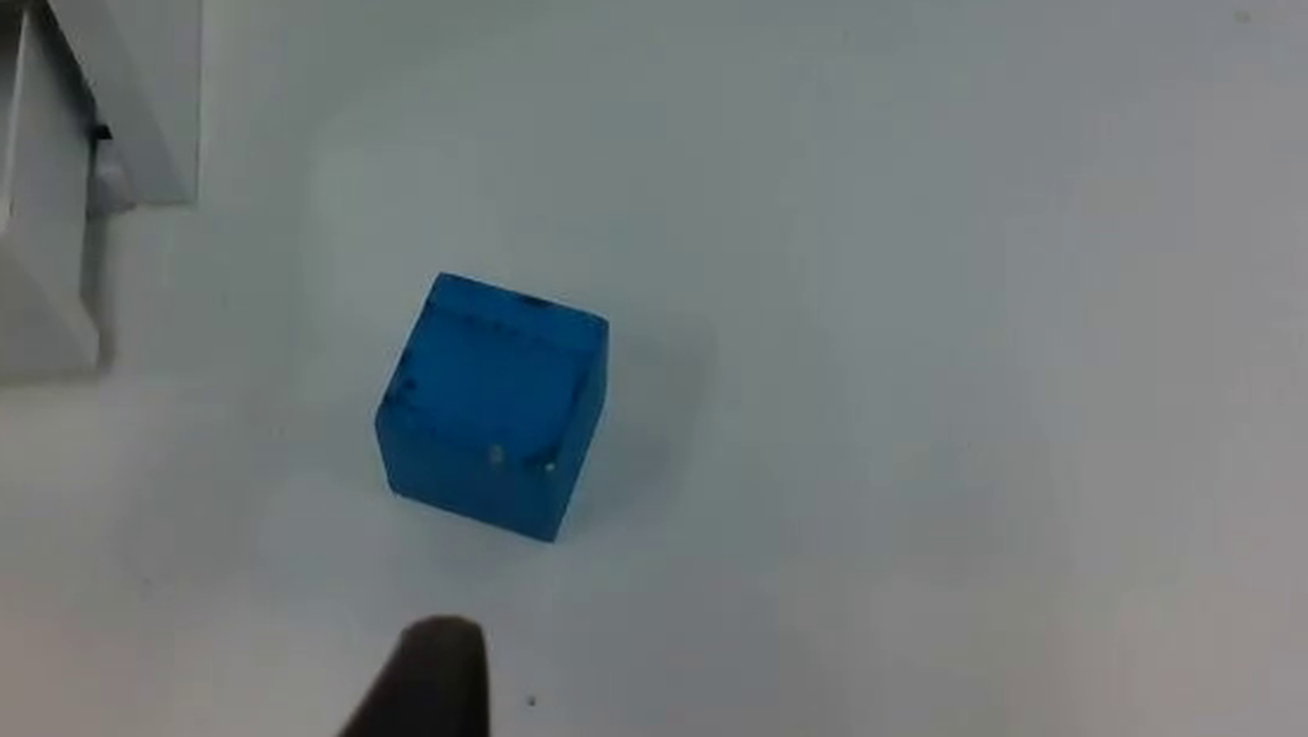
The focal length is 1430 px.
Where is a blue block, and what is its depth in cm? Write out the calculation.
Position in the image: (496, 405)
Opposite edges: (455, 514), (527, 296)
Span in pixels = √((527 − 455)² + (514 − 296)²) = 230 px
Physical span ≈ 6.6 cm
Depth = focal length × physical span / span in pixels = 1430 × 6.6 / 230 = 41.0 cm
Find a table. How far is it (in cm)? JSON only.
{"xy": [933, 79], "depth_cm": 49.5}
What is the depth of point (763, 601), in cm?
39.9
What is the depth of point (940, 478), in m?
0.417
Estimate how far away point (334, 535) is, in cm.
41.1
